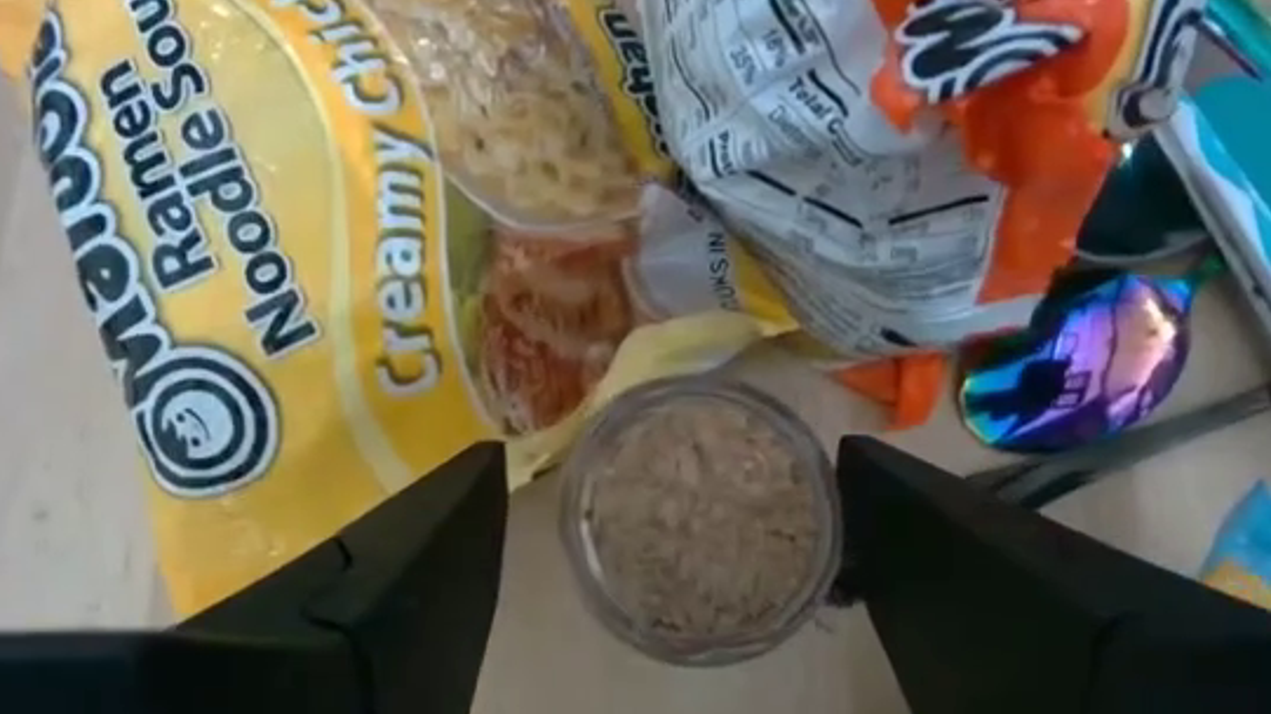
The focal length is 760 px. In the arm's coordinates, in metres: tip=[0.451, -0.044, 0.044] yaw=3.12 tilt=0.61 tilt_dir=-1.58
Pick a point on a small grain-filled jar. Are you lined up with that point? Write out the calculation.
Small grain-filled jar: at (701, 515)
Spot straight below the gripper: (666, 462)
Offset right in the picture: about 0.003 m
Offset up in the picture: about -0.008 m
Picture right, in the arm's axes = (cos(yaw), sin(yaw)) = (cos(3.12), sin(3.12)) = (-1.000, 0.022)
Picture up, in the arm's axes = (-sin(yaw), cos(yaw)) = (-0.022, -1.000)
Move = offset right * picture right + offset up * picture up = 0.003 * (-1.000, 0.022) + (-0.008) * (-0.022, -1.000) = (-0.003, 0.008) m
New position = tip + move = (0.451, -0.044) + (-0.003, 0.008) = (0.448, -0.036) m
Length of the move = sqrt((-0.003)^2 + 0.008^2) = 0.009 m
Lined up (within 0.02 m)? 0.009 < 0.02, so yes
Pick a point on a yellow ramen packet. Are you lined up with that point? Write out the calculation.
Yellow ramen packet: at (287, 252)
Spot straight below the gripper: (666, 462)
Offset right in the picture: about -0.058 m
Offset up in the picture: about 0.032 m
Picture right, in the arm's axes = (cos(yaw), sin(yaw)) = (cos(3.12), sin(3.12)) = (-1.000, 0.022)
Picture up, in the arm's axes = (-sin(yaw), cos(yaw)) = (-0.022, -1.000)
Move = offset right * picture right + offset up * picture up = -0.058 * (-1.000, 0.022) + 0.032 * (-0.022, -1.000) = (0.057, -0.033) m
New position = tip + move = (0.451, -0.044) + (0.057, -0.033) = (0.508, -0.077) m
Length of the move = sqrt(0.057^2 + (-0.033)^2) = 0.066 m
Lined up (within 0.02 m)? 0.066 >= 0.02, so no
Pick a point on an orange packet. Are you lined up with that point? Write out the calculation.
Orange packet: at (943, 113)
Spot straight below the gripper: (666, 462)
Offset right in the picture: about 0.030 m
Offset up in the picture: about 0.036 m
Picture right, in the arm's axes = (cos(yaw), sin(yaw)) = (cos(3.12), sin(3.12)) = (-1.000, 0.022)
Picture up, in the arm's axes = (-sin(yaw), cos(yaw)) = (-0.022, -1.000)
Move = offset right * picture right + offset up * picture up = 0.030 * (-1.000, 0.022) + 0.036 * (-0.022, -1.000) = (-0.031, -0.035) m
New position = tip + move = (0.451, -0.044) + (-0.031, -0.035) = (0.420, -0.079) m
Length of the move = sqrt((-0.031)^2 + (-0.035)^2) = 0.047 m
Lined up (within 0.02 m)? 0.047 >= 0.02, so no
